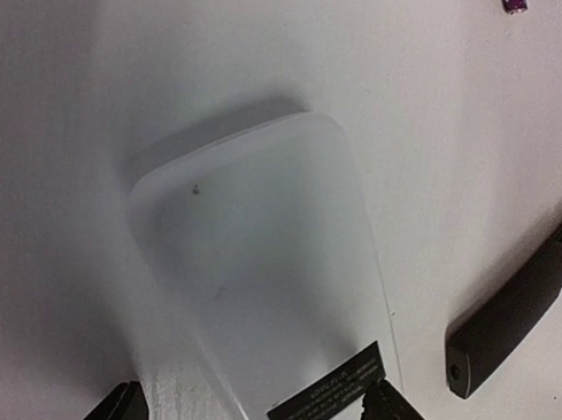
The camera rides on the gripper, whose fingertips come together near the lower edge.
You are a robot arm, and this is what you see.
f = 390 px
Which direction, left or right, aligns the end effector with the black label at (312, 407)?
right

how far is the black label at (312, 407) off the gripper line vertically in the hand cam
down by 0.2 inches

